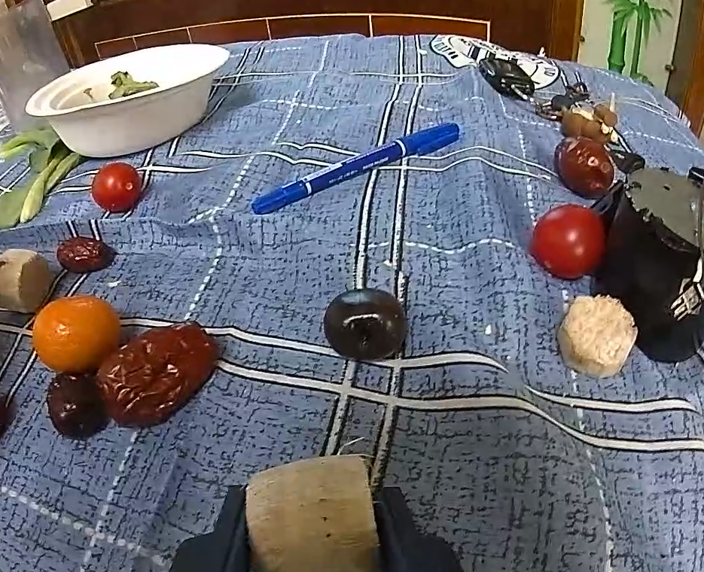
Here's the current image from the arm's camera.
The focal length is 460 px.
Q1. Point (24, 496) is how far from the camera in centimeters?
A1. 12.1

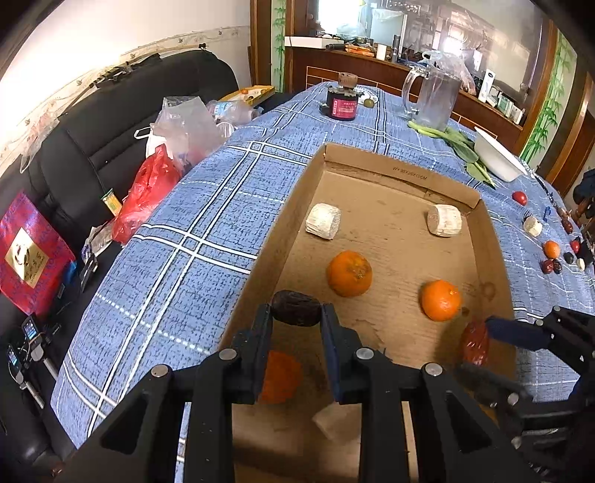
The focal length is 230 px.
Q2. Point (299, 269) is how far from the camera in centimeters?
A2. 18.0

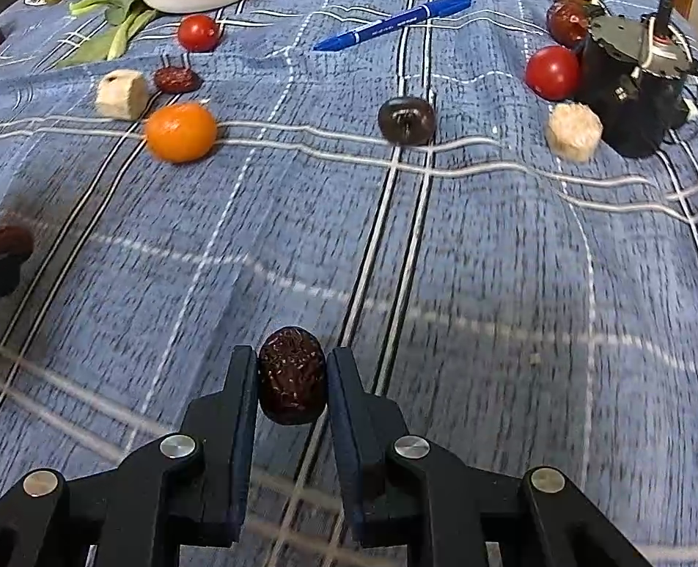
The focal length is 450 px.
Q3. Point (71, 256) is how far from the camera in centimeters?
A3. 18.4

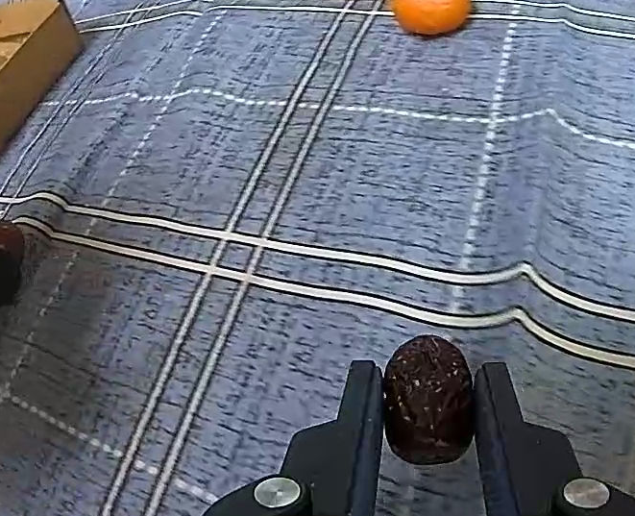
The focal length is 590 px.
Q4. Point (431, 420) is how far from the camera in centimeters?
A4. 11.3

